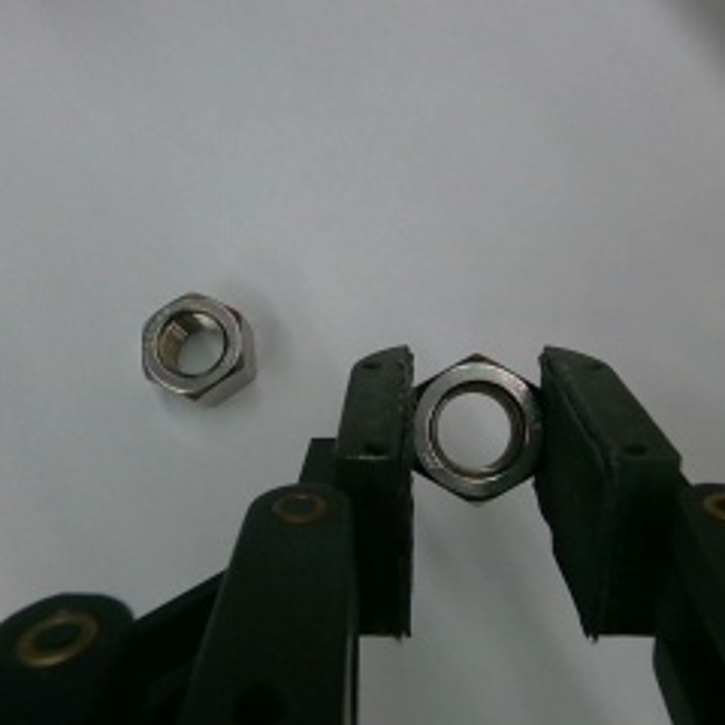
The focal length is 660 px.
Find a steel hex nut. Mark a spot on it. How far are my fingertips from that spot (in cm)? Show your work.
Where the fingertips would meet: at (470, 400), depth ≈ 11.2 cm
Steel hex nut: at (430, 436), depth ≈ 9.3 cm
Ahead = object depth - fingertip depth = 9.3 - 11.2 = -1.9 cm
Right of the fingertips ≈ -0.7 cm
Down from the fingertips ≈ 0.4 cm
Total distance = √(ahead² + right² + down²) = √((-1.9)² + (-0.7)² + 0.4²) = 2.1 cm
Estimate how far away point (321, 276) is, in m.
0.151
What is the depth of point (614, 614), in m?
0.077
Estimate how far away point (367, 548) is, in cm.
7.6
